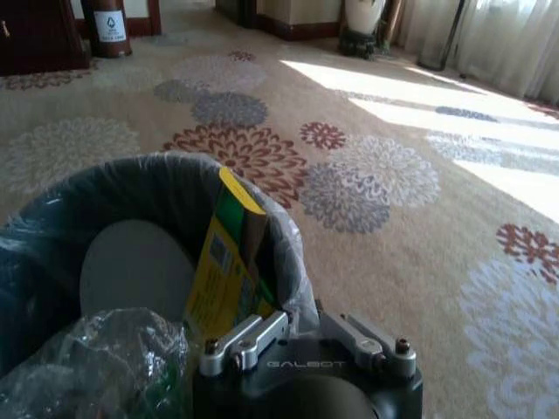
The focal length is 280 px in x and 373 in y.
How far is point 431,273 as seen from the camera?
767 millimetres

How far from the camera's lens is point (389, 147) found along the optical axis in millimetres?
1248

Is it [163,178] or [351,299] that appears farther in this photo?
[351,299]

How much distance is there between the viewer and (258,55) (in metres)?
2.025

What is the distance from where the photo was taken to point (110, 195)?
208mm

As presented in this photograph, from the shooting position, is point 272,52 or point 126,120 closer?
point 126,120

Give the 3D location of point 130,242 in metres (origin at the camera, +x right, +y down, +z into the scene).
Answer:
(-0.118, 0.016, 0.220)

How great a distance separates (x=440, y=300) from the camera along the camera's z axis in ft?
2.327

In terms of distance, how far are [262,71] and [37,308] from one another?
1.750 meters

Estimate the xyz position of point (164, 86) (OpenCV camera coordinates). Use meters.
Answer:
(-0.613, -0.498, 1.479)

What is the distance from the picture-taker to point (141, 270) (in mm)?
224

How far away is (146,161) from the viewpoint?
8.33 inches

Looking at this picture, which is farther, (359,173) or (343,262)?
(359,173)

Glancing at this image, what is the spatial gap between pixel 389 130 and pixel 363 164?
0.355m

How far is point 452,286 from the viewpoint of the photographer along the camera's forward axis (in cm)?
74.2

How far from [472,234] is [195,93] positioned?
4.248ft

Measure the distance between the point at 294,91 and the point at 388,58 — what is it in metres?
1.154

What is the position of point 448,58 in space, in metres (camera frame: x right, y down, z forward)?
(1.352, -0.952, 2.299)

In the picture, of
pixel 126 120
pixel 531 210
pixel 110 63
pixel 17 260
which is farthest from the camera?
pixel 110 63

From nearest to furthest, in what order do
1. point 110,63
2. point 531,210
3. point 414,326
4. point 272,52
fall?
point 414,326 < point 531,210 < point 110,63 < point 272,52

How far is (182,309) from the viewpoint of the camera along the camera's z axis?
0.229m

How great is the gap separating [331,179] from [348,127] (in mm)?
407

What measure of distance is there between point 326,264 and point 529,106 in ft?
6.303
